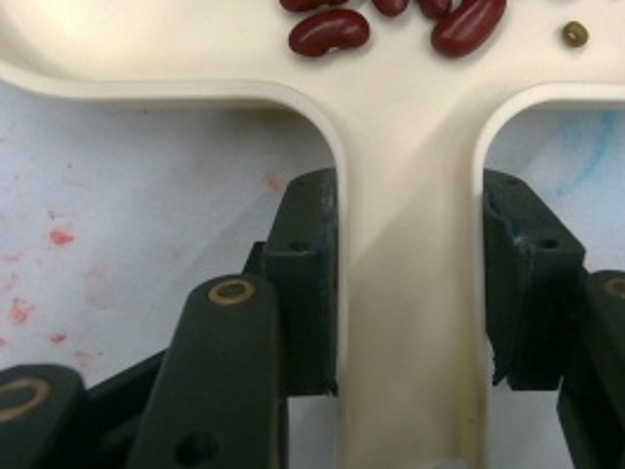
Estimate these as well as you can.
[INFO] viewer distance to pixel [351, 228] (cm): 9.8
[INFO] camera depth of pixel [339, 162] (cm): 8.6
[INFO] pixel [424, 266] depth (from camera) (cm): 9.6
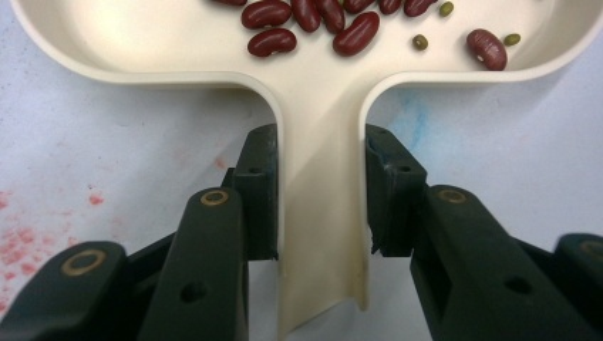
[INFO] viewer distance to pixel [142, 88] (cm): 10.4
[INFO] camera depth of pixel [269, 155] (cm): 7.2
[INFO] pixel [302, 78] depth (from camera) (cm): 9.8
